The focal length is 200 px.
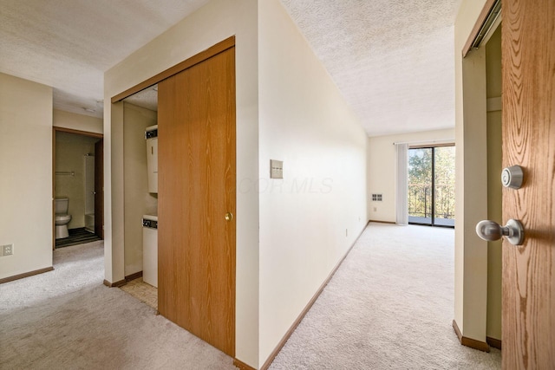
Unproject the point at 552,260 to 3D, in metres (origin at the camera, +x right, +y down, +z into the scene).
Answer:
(0.56, 0.15, 0.42)

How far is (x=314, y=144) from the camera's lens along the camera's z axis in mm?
2008

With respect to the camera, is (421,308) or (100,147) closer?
(421,308)

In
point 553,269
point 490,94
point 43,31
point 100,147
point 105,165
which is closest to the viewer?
point 553,269

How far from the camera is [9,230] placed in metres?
2.46

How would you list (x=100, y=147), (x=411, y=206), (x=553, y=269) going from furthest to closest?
(x=411, y=206) → (x=100, y=147) → (x=553, y=269)

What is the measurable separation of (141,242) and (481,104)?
357 centimetres

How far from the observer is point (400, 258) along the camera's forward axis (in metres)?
3.10

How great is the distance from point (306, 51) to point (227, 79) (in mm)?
923

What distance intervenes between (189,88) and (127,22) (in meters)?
0.75

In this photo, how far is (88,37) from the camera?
5.88ft

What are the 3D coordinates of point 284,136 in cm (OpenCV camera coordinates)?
(5, -35, 148)

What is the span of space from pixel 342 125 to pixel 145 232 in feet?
9.68

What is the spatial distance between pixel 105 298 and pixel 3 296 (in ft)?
3.41

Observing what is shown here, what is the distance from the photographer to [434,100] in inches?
127

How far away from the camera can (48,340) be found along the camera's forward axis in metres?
1.51

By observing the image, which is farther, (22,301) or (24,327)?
(22,301)

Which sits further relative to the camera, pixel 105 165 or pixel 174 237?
pixel 105 165

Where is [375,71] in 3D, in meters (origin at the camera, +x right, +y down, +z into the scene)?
(1.14, -1.32, 2.37)

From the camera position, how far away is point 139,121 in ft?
8.57

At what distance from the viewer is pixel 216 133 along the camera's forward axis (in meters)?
1.42

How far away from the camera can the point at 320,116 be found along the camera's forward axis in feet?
7.18

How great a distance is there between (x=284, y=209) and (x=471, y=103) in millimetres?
1469
